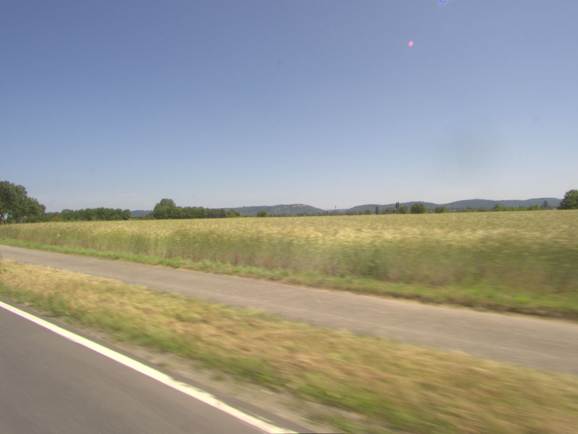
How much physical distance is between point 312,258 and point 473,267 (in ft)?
15.9

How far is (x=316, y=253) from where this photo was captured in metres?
11.4

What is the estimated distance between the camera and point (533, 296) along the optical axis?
6372 mm

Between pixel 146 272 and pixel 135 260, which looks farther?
pixel 135 260

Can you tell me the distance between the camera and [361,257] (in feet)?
33.4

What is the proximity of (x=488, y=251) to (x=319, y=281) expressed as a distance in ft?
13.7

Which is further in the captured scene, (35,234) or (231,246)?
(35,234)

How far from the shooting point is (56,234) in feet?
87.2

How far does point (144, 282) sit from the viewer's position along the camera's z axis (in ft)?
30.6

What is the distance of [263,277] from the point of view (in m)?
10.00

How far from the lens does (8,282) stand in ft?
29.7

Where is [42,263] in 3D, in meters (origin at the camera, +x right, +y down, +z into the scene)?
(-9.08, 1.67, 13.69)

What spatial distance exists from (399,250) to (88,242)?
64.5 ft

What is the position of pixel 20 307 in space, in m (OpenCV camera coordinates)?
(-4.81, 1.57, 6.65)

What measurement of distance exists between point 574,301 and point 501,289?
1213mm

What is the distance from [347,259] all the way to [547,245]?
199 inches

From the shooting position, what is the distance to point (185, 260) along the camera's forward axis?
13.2 metres

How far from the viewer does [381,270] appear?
9.59m

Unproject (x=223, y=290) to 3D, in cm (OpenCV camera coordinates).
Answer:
(-150, 163, 830)

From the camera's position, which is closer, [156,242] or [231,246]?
[231,246]

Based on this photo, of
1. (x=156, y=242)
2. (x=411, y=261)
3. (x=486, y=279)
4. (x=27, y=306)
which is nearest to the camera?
(x=27, y=306)

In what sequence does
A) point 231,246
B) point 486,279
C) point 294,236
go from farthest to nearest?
point 231,246 → point 294,236 → point 486,279

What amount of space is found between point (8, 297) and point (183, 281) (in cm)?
355
